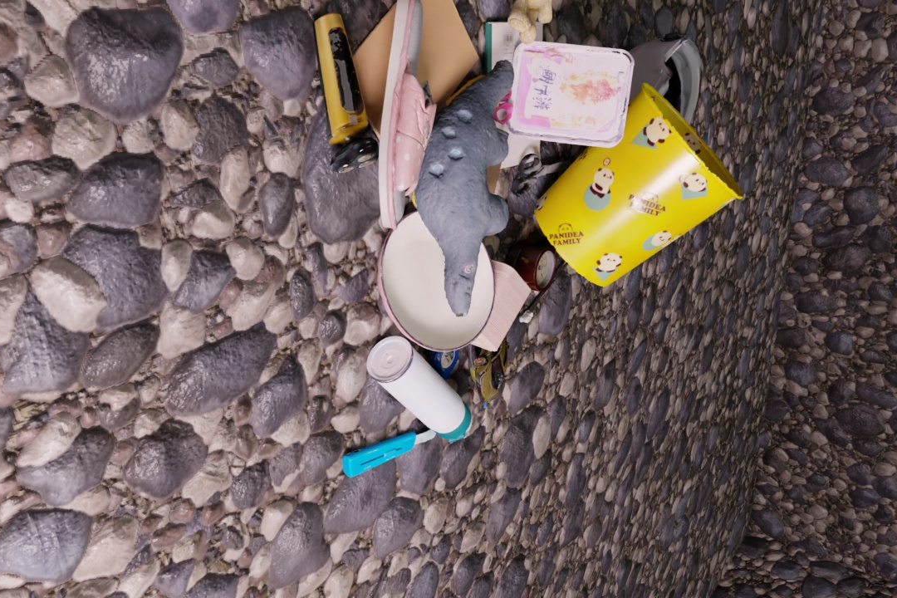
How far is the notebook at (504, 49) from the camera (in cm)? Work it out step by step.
Edges: (507, 23), (507, 168)
Real size across the view ≈ 21.7 cm
Size in the image = 168 − 23 = 145 px
Focal length ≈ 760 px
Depth = focal length × real size ÷ size in the image = 760 × 21.7 ÷ 145 = 113.7 cm
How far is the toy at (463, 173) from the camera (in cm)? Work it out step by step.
Edges: (463, 87), (459, 317)
Real size across the view ≈ 29.6 cm
Size in the image = √((463 − 459)² + (317 − 87)²) = 230 px
Depth = focal length × real size ÷ size in the image = 760 × 29.6 ÷ 230 = 97.8 cm
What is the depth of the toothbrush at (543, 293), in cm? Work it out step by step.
Edges: (568, 271), (521, 323)
Real size across the view ≈ 12.4 cm
Size in the image = √((568 − 521)² + (323 − 271)²) = 70 px
Depth = focal length × real size ÷ size in the image = 760 × 12.4 ÷ 70 = 134.6 cm
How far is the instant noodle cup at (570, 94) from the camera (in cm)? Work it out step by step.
Edges: (511, 94), (630, 94)
Real size across the view ≈ 17.5 cm
Size in the image = 630 − 511 = 119 px
Depth = focal length × real size ÷ size in the image = 760 × 17.5 ÷ 119 = 111.8 cm
